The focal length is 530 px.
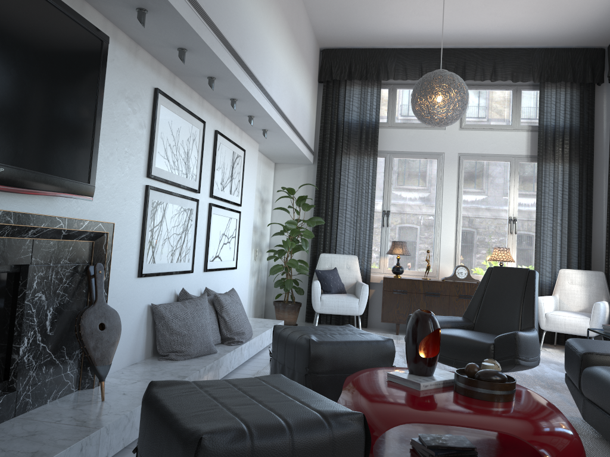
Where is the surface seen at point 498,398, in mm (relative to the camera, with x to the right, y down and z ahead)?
(759, 748, 2065)

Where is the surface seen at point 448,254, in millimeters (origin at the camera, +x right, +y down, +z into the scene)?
(1647, 548, 6069)

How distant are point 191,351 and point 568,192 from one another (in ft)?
14.9

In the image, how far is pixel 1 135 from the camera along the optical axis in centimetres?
173

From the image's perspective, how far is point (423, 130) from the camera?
6.24m

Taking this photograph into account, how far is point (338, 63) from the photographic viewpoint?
6.32 metres

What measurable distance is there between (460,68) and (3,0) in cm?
525

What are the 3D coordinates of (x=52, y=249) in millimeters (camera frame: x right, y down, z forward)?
(-1029, 173, 2153)

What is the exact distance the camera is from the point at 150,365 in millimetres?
2951

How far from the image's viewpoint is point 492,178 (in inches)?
240

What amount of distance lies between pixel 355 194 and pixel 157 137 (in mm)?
3424

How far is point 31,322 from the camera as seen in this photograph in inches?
80.7

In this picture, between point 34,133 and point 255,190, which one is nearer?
point 34,133

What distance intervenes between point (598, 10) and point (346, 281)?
3695 mm

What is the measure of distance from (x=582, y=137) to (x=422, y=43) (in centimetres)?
205

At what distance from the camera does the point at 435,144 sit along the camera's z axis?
6206mm

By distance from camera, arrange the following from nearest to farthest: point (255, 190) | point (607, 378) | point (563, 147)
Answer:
point (607, 378), point (255, 190), point (563, 147)

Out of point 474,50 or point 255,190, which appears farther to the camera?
point 474,50

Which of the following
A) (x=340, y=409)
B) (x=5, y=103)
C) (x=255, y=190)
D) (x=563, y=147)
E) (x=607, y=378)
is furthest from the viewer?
(x=563, y=147)

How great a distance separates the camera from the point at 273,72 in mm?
4194

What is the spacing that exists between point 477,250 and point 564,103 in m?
1.91

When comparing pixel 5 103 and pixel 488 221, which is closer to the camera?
pixel 5 103

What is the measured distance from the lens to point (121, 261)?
2771 millimetres
